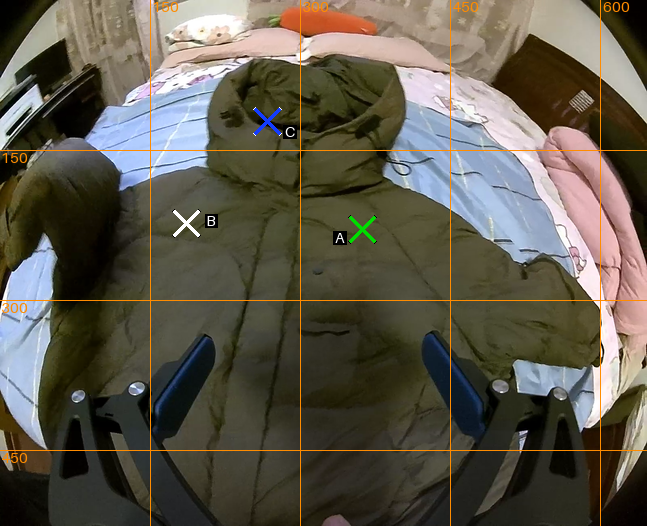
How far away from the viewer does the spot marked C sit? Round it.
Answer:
0.35m.
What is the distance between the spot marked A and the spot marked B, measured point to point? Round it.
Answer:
That's roughly 0.23m.
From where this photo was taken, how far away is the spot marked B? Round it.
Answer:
Depth: 0.29m.
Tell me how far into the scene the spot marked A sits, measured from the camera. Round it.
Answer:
Close to 0.32m.
